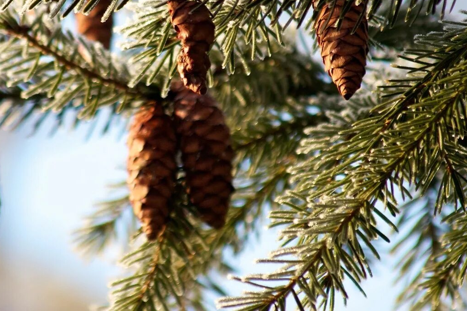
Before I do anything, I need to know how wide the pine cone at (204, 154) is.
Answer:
2.1 centimetres
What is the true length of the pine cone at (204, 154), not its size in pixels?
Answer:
5.5 centimetres
